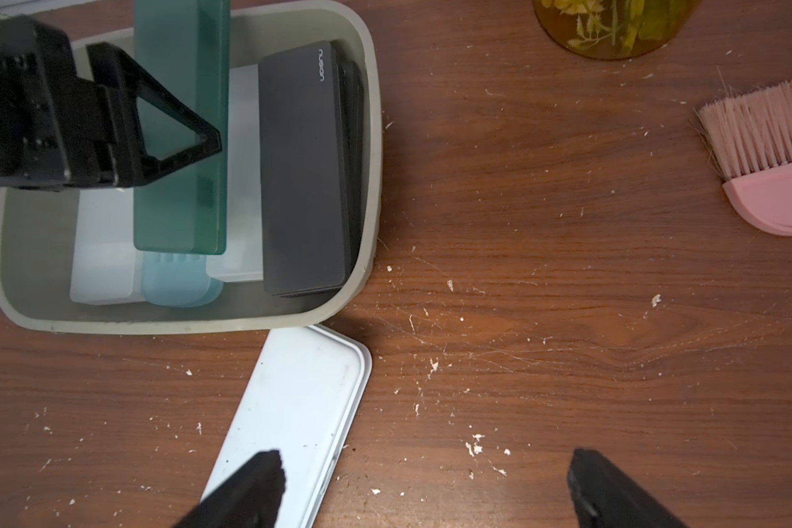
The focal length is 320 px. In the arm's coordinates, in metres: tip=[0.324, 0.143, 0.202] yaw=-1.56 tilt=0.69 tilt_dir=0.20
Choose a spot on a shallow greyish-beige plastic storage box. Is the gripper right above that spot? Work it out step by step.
Shallow greyish-beige plastic storage box: pixel (162, 323)
Spot straight below the gripper: (444, 401)
Error right in the image ≈ -0.210 m
Error up in the image ≈ 0.056 m
Image right, in the arm's axes = (cos(yaw), sin(yaw)) = (cos(-1.56), sin(-1.56)) = (0.011, -1.000)
Image up, in the arm's axes = (-sin(yaw), cos(yaw)) = (1.000, 0.011)
Move = error right × image right + error up × image up = -0.210 × (0.011, -1.000) + 0.056 × (1.000, 0.011) = (0.054, 0.211) m
Goal = tip + move = (0.324, 0.143) + (0.054, 0.211) = (0.378, 0.354) m
Length of the move = √(0.054² + 0.211²) = 0.218 m
Lined up (within 0.02 m)? 0.218 ≥ 0.02, so no
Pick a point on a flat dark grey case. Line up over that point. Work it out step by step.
Flat dark grey case: pixel (305, 173)
Spot straight below the gripper: (444, 401)
Error right in the image ≈ -0.108 m
Error up in the image ≈ 0.173 m
Image right, in the arm's axes = (cos(yaw), sin(yaw)) = (cos(-1.56), sin(-1.56)) = (0.011, -1.000)
Image up, in the arm's axes = (-sin(yaw), cos(yaw)) = (1.000, 0.011)
Move = error right × image right + error up × image up = -0.108 × (0.011, -1.000) + 0.173 × (1.000, 0.011) = (0.172, 0.110) m
Goal = tip + move = (0.324, 0.143) + (0.172, 0.110) = (0.496, 0.253) m
Length of the move = √(0.172² + 0.110²) = 0.204 m
Lined up before moving (within 0.02 m)? 0.204 ≥ 0.02, so no
